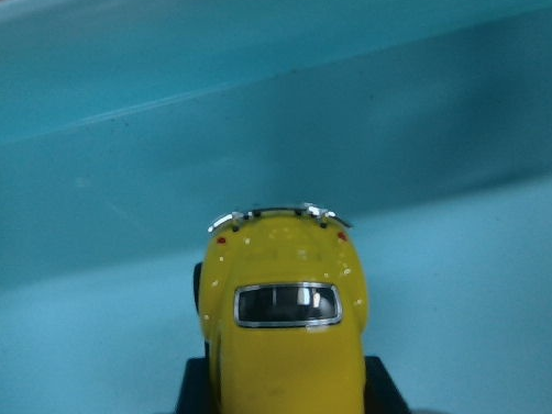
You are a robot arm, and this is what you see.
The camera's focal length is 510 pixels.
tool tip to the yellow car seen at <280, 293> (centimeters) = 4.4
